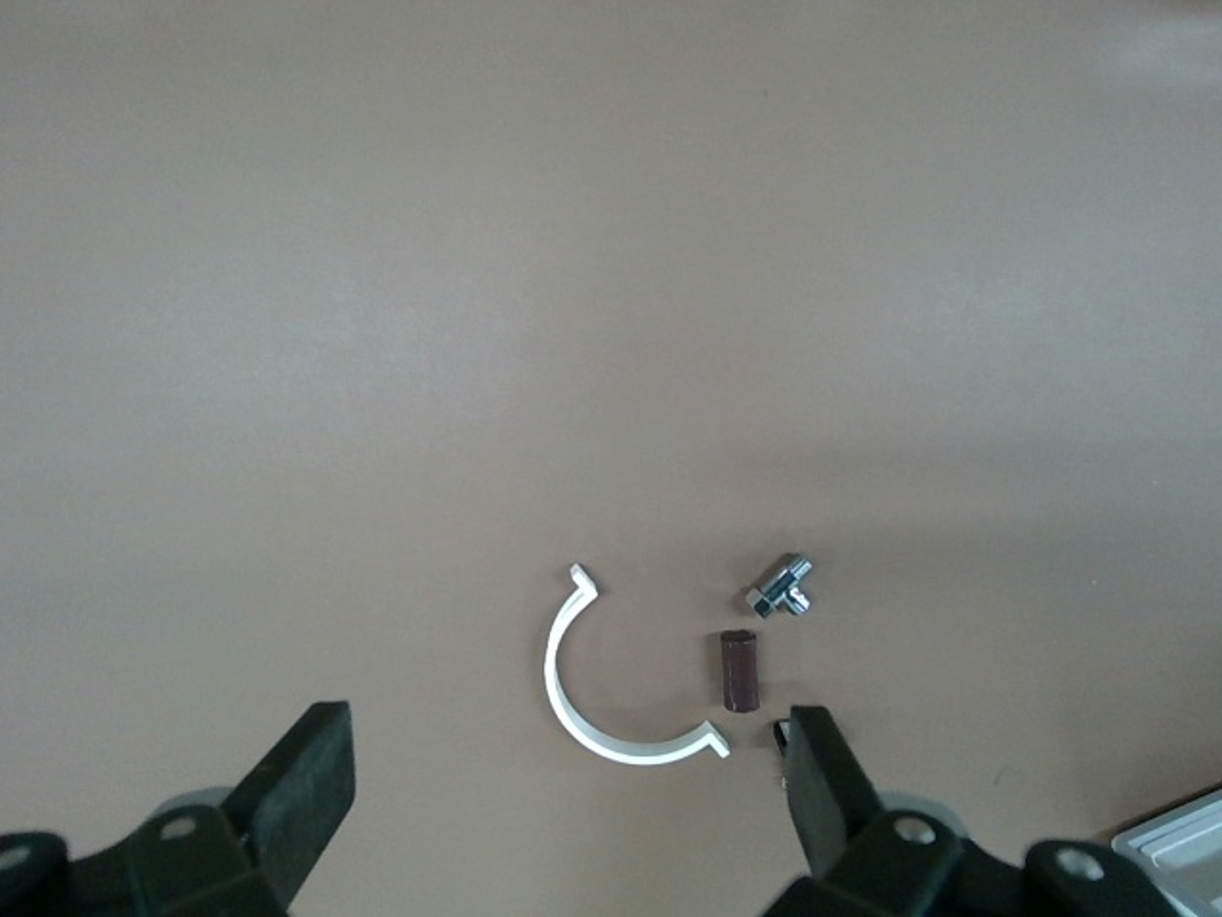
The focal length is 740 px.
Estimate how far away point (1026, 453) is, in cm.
60.7
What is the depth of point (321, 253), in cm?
57.8
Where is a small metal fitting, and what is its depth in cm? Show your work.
Location: (778, 591)
Edges: (760, 614), (814, 565)
Span in pixels = sqrt((814 - 760)**2 + (614 - 565)**2) = 73 px
Actual span ~ 5.9 cm
Depth = focal length * actual span / span in pixels = 740 * 5.9 / 73 = 59.8 cm
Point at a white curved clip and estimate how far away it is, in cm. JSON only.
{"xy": [631, 753], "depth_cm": 61.0}
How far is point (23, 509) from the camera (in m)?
0.594
